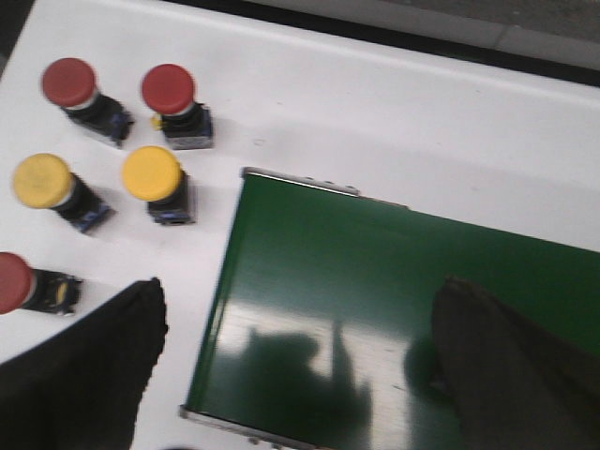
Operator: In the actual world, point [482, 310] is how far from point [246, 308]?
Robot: 20.2 cm or so.
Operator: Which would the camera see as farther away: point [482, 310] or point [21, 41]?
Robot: Point [21, 41] is further.
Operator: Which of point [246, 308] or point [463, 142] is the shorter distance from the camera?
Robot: That's point [246, 308].
